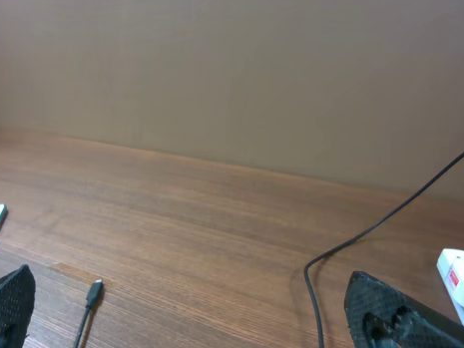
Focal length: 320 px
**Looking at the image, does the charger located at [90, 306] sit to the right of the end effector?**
no

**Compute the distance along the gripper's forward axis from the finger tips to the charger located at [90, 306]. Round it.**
About 16cm along the axis.

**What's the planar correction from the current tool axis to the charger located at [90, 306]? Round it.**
You'd move 10cm to the left and 19cm down.

